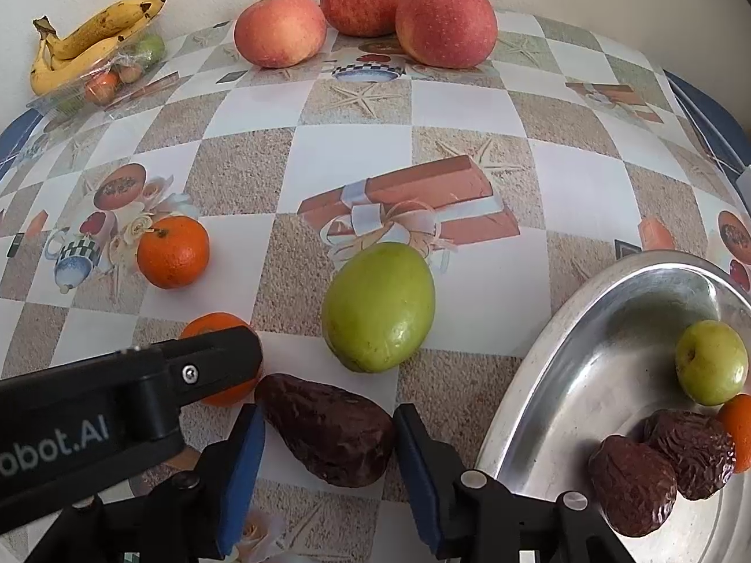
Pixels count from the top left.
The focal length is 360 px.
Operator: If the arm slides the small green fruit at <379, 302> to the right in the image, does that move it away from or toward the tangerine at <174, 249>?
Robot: away from
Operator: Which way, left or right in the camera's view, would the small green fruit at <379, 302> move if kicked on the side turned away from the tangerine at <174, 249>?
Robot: left
